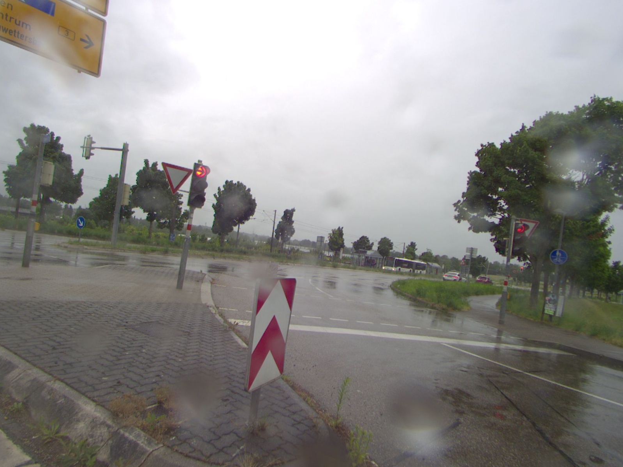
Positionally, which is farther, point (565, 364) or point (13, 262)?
point (13, 262)

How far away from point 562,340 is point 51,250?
18.6 metres

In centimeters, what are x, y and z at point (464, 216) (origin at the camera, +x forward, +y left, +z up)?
(2123, -826, 90)

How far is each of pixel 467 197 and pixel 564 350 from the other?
12864 mm

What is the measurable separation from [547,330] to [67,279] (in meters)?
14.6

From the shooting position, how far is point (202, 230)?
33.4ft

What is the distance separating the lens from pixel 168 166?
981 cm

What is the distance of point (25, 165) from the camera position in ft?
114

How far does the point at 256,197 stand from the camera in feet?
167

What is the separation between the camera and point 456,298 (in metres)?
19.9

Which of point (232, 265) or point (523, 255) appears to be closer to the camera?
point (523, 255)

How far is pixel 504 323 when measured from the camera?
13609 mm

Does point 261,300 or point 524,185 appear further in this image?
point 524,185

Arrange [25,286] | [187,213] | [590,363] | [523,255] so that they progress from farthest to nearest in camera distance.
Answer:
[187,213], [523,255], [590,363], [25,286]

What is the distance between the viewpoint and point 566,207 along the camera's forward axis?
19.8 metres

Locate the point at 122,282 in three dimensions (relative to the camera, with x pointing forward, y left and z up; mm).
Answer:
(9629, 4851, -1215)

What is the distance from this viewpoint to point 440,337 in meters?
9.29

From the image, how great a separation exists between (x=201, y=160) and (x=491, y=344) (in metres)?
8.55

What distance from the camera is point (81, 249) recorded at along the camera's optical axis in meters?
18.2

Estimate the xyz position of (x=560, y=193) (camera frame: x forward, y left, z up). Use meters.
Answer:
(16.87, -10.53, 1.64)

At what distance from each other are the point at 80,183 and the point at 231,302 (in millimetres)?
36084

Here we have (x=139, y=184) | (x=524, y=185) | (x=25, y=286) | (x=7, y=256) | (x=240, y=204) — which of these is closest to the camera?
(x=25, y=286)

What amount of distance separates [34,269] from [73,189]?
32377mm
